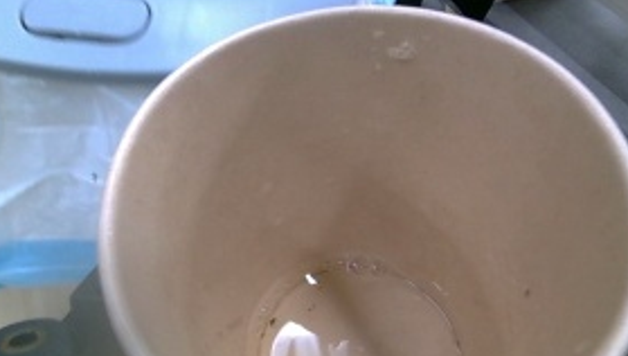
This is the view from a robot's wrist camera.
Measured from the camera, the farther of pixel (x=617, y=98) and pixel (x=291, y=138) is pixel (x=617, y=98).
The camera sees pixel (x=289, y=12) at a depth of 175 millimeters.
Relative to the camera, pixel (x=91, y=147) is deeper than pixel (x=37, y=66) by 24 millimeters.
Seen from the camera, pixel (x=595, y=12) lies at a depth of 1905 millimeters.
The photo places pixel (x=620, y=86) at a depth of 1658 millimeters.
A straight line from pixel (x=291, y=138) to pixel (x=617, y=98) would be 1818 millimeters long.
